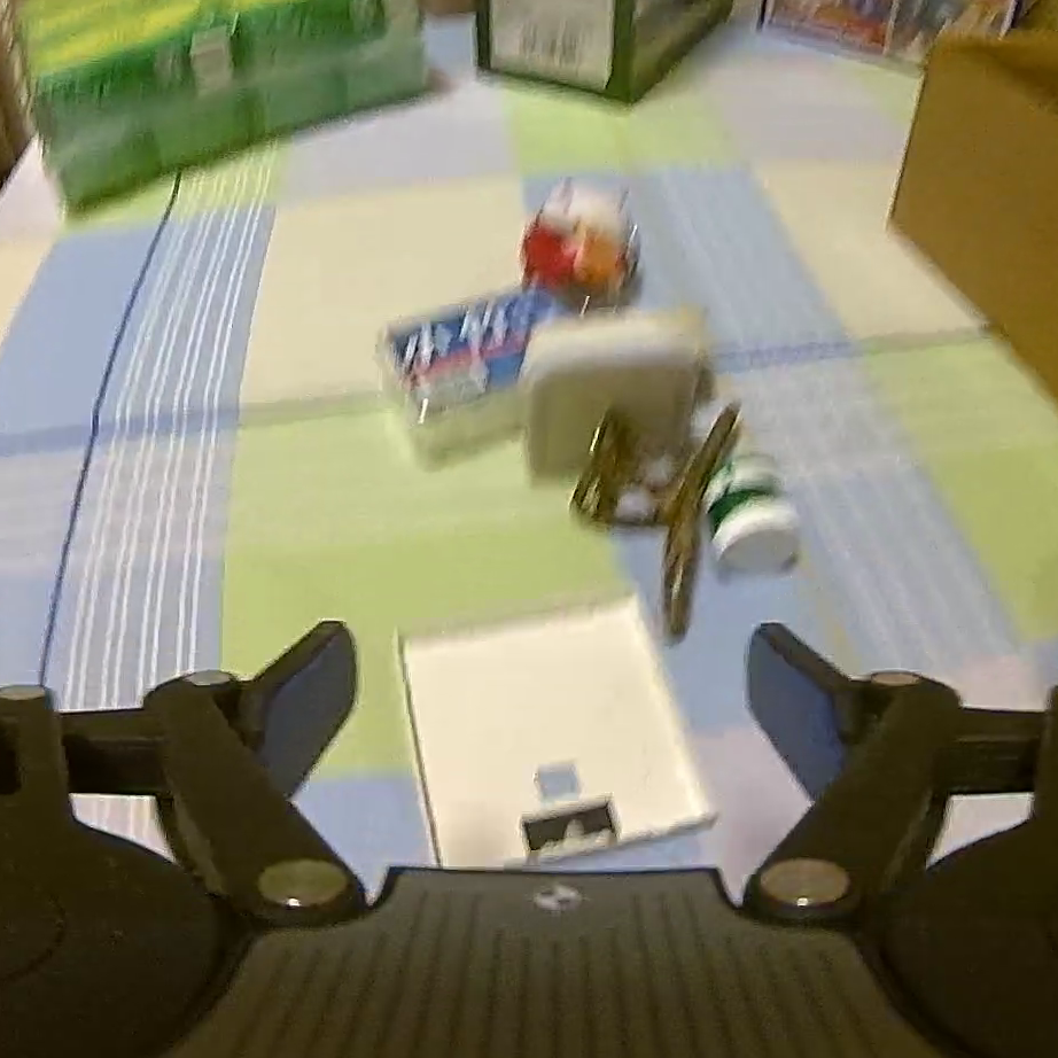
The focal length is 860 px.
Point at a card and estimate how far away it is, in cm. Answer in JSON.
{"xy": [550, 751], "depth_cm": 26.4}
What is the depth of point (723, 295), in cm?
43.3
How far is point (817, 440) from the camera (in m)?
0.36
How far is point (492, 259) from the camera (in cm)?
44.9
